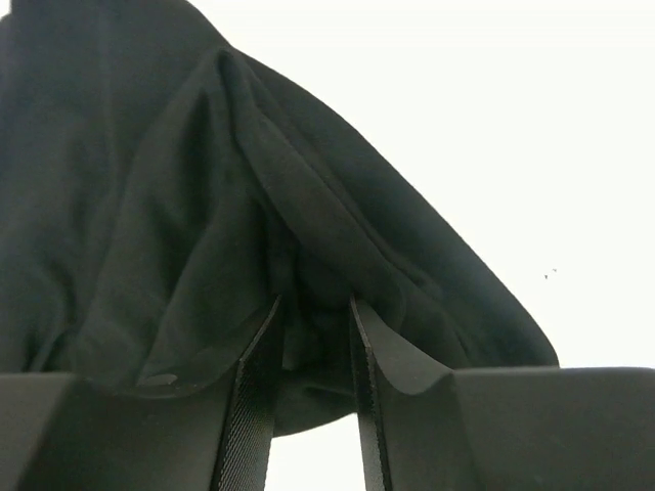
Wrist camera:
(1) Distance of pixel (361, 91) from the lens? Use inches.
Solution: 5.8
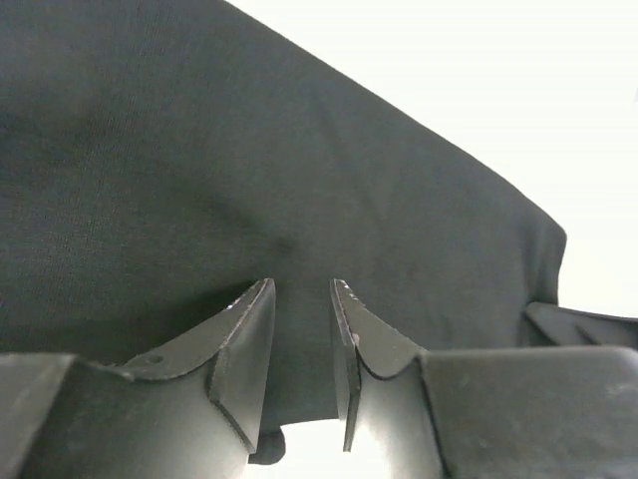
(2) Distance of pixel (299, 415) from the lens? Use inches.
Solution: 6.8
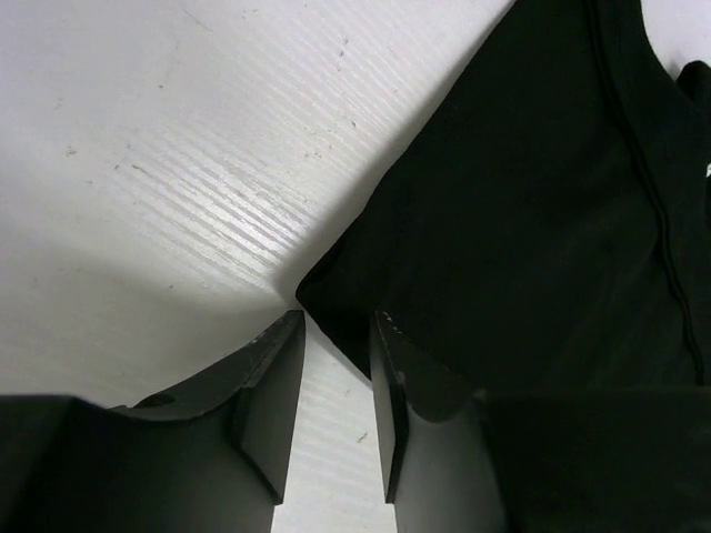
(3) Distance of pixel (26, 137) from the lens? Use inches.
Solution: 4.2
